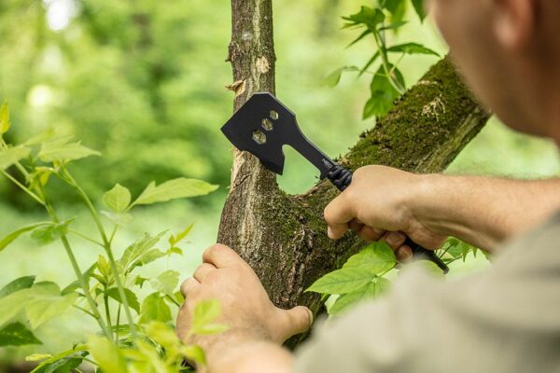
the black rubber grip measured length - 15 cm
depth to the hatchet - 103 cm
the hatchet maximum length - 25 cm
